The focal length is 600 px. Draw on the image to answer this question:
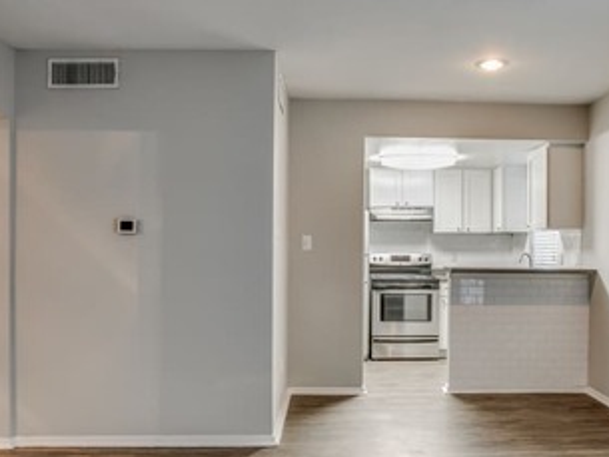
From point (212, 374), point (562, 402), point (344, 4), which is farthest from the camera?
point (562, 402)

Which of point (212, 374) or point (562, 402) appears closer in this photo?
point (212, 374)

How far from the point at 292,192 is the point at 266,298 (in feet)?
4.77

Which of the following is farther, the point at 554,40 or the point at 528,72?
the point at 528,72

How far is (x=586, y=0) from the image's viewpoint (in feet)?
9.32

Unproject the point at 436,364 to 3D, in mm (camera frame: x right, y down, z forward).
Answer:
(1415, 1446, 6207)

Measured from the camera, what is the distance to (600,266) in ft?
15.7

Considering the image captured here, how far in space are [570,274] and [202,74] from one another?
341 cm

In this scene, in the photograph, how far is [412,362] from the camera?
249 inches

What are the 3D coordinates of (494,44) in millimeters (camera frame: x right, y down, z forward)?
(1131, -1084, 3498)

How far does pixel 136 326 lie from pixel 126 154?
106 cm

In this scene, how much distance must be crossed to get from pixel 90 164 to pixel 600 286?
3963mm

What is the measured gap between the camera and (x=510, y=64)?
3.88 metres

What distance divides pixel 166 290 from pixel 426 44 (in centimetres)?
216

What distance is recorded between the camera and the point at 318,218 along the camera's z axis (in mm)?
4924

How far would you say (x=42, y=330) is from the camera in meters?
3.78

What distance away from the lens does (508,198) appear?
661 centimetres

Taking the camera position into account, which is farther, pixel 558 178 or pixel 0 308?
pixel 558 178

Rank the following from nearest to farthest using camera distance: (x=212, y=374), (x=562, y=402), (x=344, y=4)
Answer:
(x=344, y=4) < (x=212, y=374) < (x=562, y=402)

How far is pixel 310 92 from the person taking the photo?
478 cm

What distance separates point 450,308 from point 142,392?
2616 mm

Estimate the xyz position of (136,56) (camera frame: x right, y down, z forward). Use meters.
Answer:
(-1.02, -1.06, 3.83)

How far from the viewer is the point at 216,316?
12.2 feet
